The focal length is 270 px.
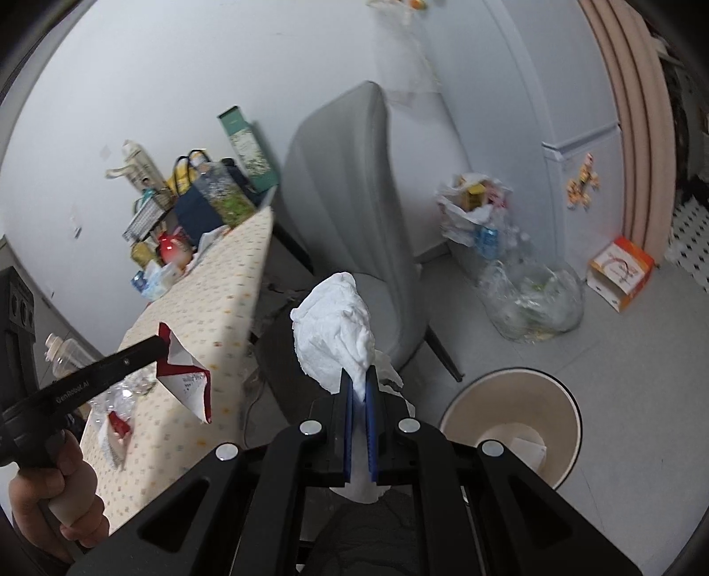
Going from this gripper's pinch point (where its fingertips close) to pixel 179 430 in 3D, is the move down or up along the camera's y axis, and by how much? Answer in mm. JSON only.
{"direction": "down", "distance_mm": 83}

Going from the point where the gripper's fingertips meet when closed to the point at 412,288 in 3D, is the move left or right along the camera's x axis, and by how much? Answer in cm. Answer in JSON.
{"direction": "right", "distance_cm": 10.4}

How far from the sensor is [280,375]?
0.65m

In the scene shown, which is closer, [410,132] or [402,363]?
[402,363]

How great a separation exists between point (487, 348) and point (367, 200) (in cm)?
73.9

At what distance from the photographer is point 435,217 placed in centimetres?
117.7

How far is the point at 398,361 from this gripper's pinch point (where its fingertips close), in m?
0.44

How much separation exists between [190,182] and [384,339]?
78.8cm

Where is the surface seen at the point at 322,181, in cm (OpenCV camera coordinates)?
(-8.1, -31.3, 64.5)

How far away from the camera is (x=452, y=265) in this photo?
4.089 feet

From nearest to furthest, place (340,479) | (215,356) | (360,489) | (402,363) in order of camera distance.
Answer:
(340,479) → (360,489) → (215,356) → (402,363)

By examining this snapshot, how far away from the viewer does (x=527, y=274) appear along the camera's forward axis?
0.78 metres

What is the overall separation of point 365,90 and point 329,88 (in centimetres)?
60.4

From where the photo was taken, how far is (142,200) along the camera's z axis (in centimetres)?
79.3

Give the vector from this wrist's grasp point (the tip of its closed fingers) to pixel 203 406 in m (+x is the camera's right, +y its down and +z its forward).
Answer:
(-0.113, 0.039, 0.039)

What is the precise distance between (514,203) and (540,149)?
0.32 metres

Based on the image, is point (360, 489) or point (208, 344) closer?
point (360, 489)

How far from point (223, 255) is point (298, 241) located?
540mm

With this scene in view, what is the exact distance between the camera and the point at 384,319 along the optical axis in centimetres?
60.3

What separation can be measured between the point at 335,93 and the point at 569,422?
3.817 ft

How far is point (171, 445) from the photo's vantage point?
0.19 m

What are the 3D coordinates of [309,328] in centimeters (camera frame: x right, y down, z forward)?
(-2.3, 1.3, 13.7)

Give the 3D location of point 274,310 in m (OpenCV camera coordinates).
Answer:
(-0.403, 0.031, 1.325)

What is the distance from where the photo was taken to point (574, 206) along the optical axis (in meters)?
0.58

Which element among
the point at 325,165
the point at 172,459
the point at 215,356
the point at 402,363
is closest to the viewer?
the point at 172,459

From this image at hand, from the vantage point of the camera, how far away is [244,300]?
35.4 cm

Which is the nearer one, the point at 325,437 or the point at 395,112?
the point at 325,437
